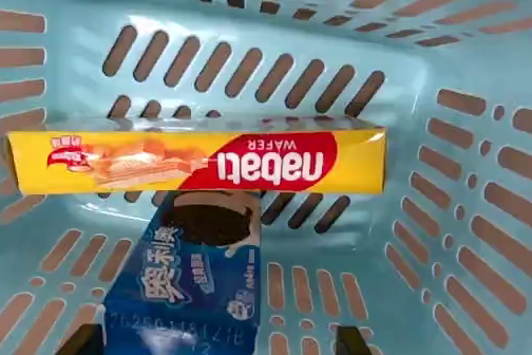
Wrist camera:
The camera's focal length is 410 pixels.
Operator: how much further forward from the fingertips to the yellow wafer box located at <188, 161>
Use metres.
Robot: 0.060 m
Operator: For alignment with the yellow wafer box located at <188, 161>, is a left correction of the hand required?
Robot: Yes
